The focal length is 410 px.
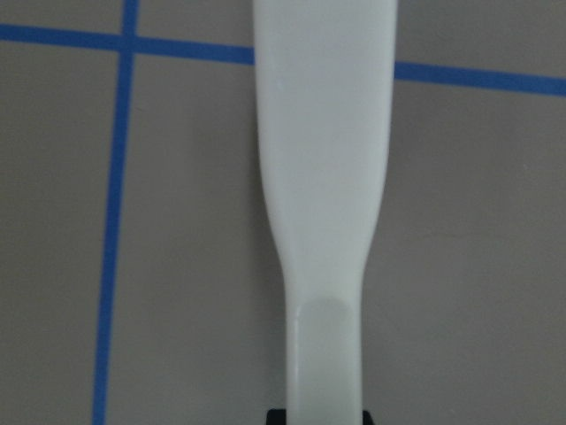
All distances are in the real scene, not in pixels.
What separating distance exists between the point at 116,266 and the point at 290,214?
16.5 cm

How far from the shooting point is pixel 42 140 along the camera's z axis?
252mm

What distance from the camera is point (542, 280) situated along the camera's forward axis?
0.24 m

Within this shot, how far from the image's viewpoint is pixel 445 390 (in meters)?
0.26

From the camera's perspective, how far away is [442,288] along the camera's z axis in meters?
0.25

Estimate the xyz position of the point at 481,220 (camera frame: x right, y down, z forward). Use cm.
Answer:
(11.7, 0.6, 24.2)

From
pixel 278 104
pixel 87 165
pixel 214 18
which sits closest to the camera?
pixel 278 104

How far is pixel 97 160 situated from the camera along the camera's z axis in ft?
0.83

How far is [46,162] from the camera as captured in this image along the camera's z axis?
254 mm

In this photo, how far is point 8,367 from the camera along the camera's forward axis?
0.923 feet

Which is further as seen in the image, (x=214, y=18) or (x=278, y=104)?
(x=214, y=18)

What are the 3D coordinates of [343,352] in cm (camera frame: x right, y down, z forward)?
(2.1, 5.0, 14.5)

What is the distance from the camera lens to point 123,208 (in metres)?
0.26

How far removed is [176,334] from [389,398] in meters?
0.14

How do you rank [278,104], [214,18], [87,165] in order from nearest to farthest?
[278,104], [214,18], [87,165]

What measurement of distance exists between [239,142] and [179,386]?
0.550 ft

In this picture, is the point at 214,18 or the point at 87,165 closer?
the point at 214,18

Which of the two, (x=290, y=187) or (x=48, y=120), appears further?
(x=48, y=120)

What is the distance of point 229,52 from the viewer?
0.769 feet

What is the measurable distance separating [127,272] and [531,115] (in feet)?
0.85

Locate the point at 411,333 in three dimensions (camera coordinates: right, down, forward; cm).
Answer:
(8.0, 7.6, 25.6)

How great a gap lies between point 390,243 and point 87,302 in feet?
0.65

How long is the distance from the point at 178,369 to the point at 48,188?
144 mm
